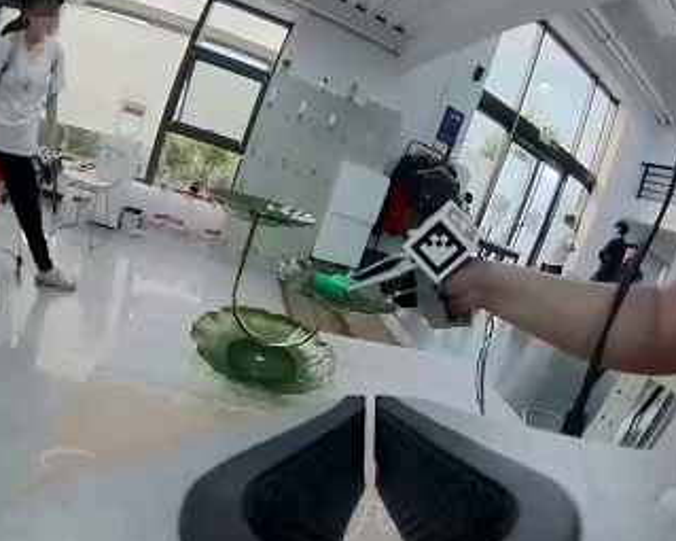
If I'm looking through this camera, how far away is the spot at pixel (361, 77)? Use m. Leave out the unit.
3.12
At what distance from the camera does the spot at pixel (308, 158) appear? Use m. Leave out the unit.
2.91
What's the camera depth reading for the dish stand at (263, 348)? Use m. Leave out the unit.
0.58
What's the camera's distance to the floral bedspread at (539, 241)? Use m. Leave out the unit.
Floral bedspread not visible.
